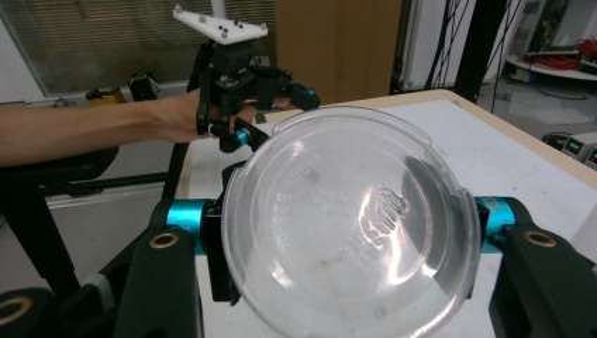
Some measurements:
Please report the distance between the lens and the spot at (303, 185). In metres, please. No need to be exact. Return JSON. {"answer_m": 0.09}
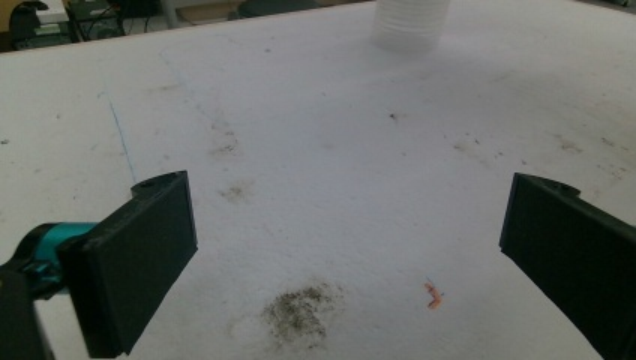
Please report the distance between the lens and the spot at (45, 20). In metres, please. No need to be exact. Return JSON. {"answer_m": 1.12}
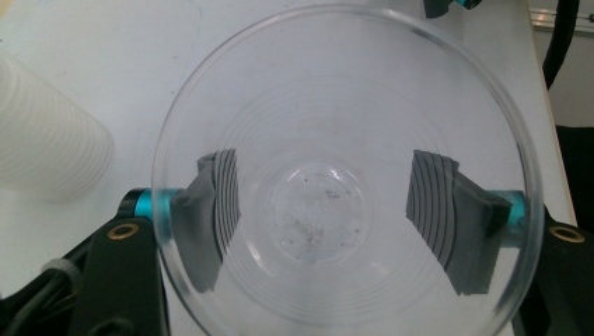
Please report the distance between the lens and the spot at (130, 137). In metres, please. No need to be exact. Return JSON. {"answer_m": 0.24}
